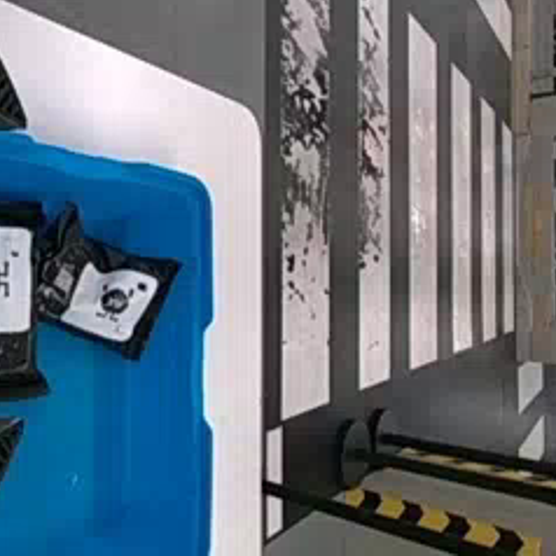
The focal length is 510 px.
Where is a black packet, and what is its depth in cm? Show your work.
Position in the image: (103, 288)
Opposite edges: (74, 330), (115, 249)
Size in pixels = sqrt((115 - 74)**2 + (330 - 249)**2) = 91 px
True size ~ 7.0 cm
Depth = focal length * true size / size in pixels = 510 * 7.0 / 91 = 39.2 cm
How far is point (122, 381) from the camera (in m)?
0.432
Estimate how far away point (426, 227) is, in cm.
332.0
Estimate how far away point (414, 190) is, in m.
3.170
